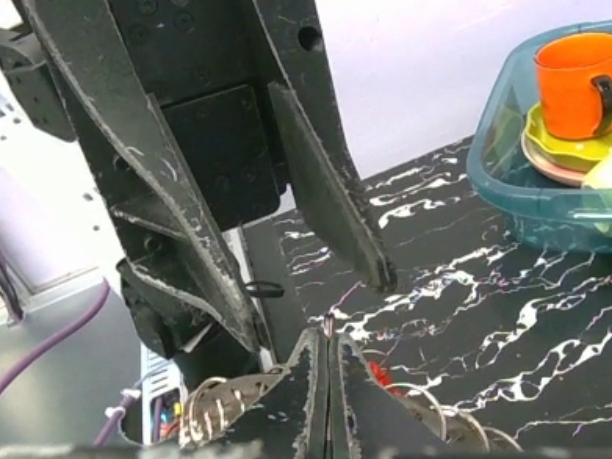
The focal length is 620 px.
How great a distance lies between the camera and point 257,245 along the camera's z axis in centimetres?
72.6

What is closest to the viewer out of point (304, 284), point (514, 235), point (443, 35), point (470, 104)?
point (514, 235)

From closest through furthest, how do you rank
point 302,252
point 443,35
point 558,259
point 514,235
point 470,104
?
point 558,259 < point 514,235 < point 302,252 < point 443,35 < point 470,104

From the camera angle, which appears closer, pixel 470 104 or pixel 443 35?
pixel 443 35

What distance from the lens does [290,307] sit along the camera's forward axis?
61.2 cm

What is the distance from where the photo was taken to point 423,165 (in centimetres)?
75.1

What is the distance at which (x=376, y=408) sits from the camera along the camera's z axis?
94mm

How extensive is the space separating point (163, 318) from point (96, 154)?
283 millimetres

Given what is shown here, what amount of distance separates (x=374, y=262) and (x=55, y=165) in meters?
0.385

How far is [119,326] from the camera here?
26.87 inches

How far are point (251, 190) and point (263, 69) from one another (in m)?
0.045

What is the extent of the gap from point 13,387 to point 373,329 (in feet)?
1.293

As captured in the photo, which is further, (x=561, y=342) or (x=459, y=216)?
(x=459, y=216)

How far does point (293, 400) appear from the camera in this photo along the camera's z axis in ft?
0.325

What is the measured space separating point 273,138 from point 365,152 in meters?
0.590

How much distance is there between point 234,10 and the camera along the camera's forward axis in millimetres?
206

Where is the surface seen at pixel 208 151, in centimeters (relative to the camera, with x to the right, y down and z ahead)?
(-3.4, -2.7, 22.0)

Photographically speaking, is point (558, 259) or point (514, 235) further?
point (514, 235)

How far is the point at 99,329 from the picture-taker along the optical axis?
27.16 inches

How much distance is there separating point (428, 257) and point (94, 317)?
38.8 cm

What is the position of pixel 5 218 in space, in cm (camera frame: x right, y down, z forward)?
(-36.4, -1.3, 75.9)

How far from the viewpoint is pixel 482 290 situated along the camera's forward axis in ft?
1.783

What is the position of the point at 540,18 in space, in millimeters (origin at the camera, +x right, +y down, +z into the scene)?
(297, -266, 773)
